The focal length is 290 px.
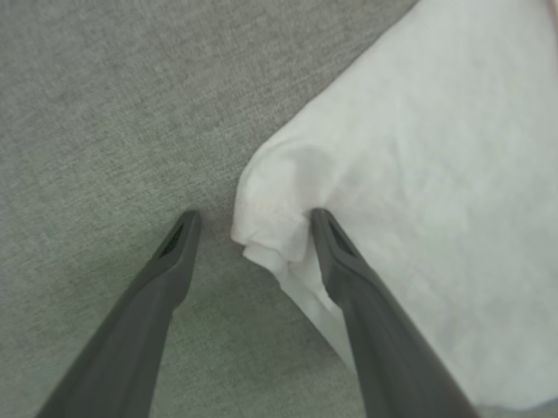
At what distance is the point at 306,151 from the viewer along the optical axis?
3.88 inches

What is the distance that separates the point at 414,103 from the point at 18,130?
14.9 centimetres

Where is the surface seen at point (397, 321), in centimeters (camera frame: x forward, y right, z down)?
(6.7, 2.6, 2.5)

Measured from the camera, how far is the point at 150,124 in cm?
10.0

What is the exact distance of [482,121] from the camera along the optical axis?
110 millimetres

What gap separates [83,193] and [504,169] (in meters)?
0.160

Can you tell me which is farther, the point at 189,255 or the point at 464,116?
the point at 464,116

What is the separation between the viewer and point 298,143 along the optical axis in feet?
0.322

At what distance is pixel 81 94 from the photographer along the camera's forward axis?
0.310 feet

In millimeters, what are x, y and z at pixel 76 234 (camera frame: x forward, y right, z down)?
(105, -82, 10)

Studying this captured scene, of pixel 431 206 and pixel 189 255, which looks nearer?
pixel 189 255

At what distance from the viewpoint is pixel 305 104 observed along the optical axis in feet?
0.325

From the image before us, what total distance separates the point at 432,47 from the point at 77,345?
0.607 feet

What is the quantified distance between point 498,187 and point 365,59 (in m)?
0.067

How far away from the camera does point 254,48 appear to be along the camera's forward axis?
0.321 feet

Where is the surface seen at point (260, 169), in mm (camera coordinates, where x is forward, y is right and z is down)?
(98, -6, -14)

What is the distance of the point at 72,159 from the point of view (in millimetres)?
100

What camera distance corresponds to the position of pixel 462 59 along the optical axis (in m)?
0.109

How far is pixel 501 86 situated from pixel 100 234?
16.4 cm

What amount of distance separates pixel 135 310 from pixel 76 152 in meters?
0.073
